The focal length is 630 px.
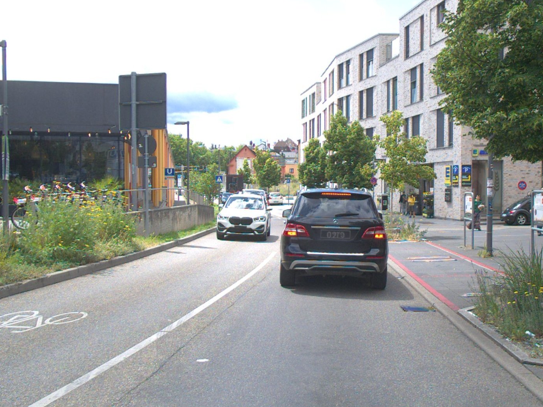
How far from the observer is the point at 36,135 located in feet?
85.0

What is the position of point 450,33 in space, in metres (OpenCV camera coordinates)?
(2.18, -1.99, 7.57)

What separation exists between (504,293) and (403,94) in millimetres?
42154

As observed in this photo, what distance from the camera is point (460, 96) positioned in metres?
7.49

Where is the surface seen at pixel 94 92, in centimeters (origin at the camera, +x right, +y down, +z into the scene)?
(-619, -370, 2254)

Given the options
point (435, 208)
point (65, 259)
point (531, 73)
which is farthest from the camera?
point (435, 208)

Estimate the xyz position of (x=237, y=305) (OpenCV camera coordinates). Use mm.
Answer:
(-490, 1437, 9395)

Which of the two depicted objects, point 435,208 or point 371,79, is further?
point 371,79

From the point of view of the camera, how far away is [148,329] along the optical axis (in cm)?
759

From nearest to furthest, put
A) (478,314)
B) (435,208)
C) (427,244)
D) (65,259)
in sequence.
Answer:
1. (478,314)
2. (65,259)
3. (427,244)
4. (435,208)

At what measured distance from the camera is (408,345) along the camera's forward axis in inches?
270

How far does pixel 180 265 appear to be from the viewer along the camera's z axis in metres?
14.4

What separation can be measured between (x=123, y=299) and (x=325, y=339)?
3.87 meters

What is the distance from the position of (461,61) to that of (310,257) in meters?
4.17

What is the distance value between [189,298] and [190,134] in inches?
768

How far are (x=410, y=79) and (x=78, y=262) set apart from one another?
124ft

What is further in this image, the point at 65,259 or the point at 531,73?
the point at 65,259

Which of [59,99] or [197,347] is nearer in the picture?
[197,347]

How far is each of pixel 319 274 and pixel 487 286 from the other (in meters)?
2.87

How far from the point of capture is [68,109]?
2247 cm

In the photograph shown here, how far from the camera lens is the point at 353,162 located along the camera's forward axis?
1633 inches

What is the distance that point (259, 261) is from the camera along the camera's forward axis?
15740 mm

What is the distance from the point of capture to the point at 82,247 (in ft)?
43.7
